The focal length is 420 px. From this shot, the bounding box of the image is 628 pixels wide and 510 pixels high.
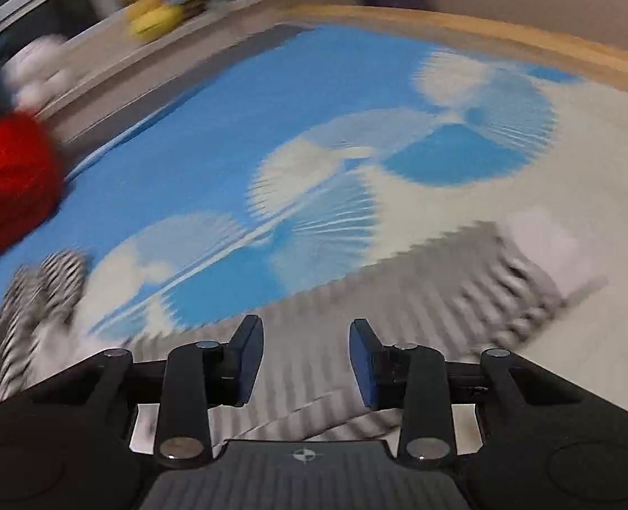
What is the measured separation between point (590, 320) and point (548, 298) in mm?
40

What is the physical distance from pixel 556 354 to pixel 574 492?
25.4 cm

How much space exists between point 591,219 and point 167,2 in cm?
129.8

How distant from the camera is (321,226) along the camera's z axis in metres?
0.443

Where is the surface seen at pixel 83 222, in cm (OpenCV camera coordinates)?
(-41.5, -5.4, 67.2)

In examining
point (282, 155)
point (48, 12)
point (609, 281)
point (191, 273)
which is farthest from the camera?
point (48, 12)

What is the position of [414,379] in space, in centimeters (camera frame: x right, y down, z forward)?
(2.1, 2.6, 8.4)

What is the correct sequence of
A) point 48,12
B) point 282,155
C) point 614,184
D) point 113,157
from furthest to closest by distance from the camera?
point 48,12 > point 113,157 > point 282,155 > point 614,184

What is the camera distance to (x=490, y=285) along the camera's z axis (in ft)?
1.042

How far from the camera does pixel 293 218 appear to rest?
46.9 centimetres

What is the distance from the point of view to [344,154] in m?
0.526

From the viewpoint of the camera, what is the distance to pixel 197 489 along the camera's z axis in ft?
0.162

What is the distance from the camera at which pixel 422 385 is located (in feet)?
0.267

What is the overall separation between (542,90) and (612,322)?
347 millimetres

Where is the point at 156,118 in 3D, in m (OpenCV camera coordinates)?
(-0.372, -0.321, 0.907)

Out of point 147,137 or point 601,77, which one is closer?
point 601,77

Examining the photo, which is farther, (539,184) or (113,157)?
(113,157)

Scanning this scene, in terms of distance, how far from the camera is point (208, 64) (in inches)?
43.48

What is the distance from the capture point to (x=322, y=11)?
1.016m

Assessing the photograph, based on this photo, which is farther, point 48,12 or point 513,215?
point 48,12

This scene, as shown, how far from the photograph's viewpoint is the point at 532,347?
10.53 inches

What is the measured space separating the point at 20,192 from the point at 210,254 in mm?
523

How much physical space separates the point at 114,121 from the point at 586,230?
1131 millimetres
